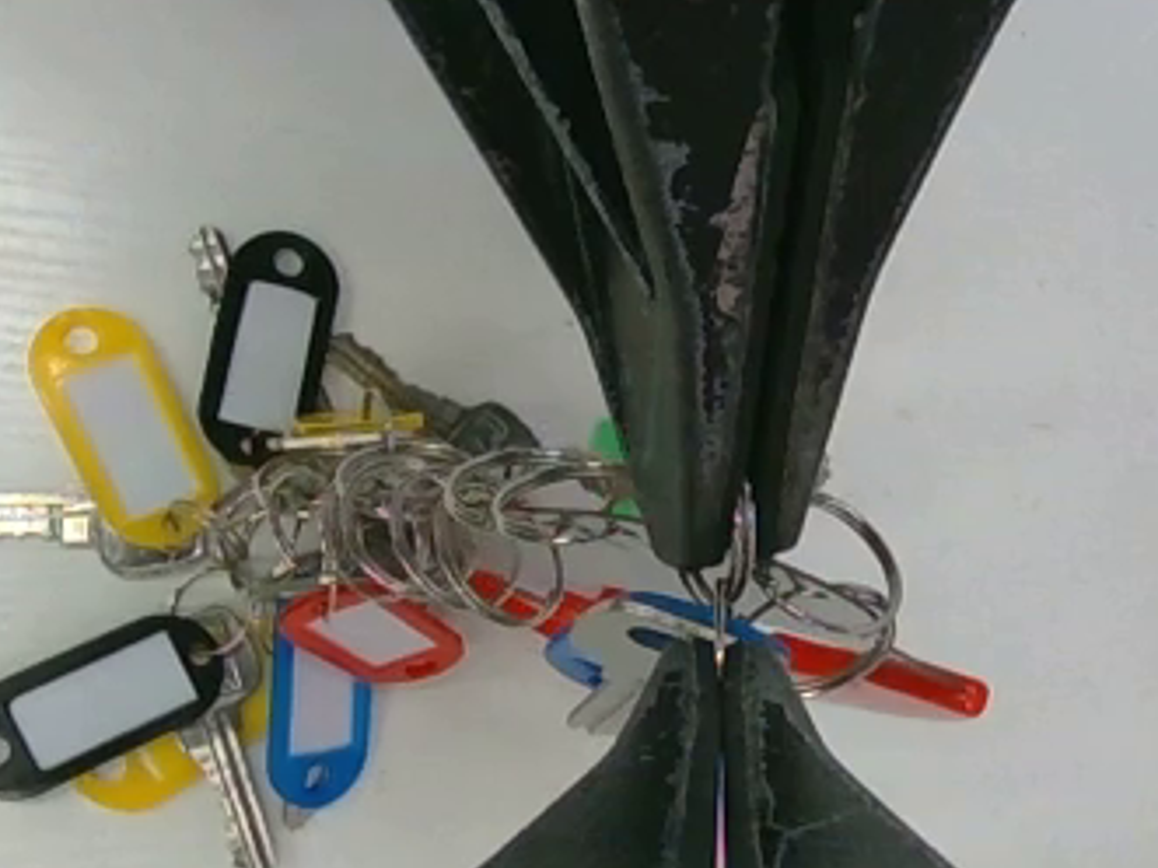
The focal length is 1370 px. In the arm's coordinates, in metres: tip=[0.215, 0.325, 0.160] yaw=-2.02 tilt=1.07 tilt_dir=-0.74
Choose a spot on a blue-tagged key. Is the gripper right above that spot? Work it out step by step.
Blue-tagged key: at (327, 708)
Going straight down, the gripper lands at: (404, 664)
Error right in the picture ≈ -0.014 m
Error up in the picture ≈ -0.009 m
Picture right, in the arm's axes = (cos(yaw), sin(yaw)) = (cos(-2.02), sin(-2.02)) = (-0.434, -0.901)
Picture up, in the arm's axes = (-sin(yaw), cos(yaw)) = (0.901, -0.434)
Move = error right * picture right + error up * picture up = -0.014 * (-0.434, -0.901) + (-0.009) * (0.901, -0.434) = (-0.002, 0.017) m
New position = tip + move = (0.215, 0.325) + (-0.002, 0.017) = (0.213, 0.342) m
Length of the move = sqrt((-0.002)^2 + 0.017^2) = 0.017 m
Lined up (within 0.02 m)? 0.017 < 0.02, so yes
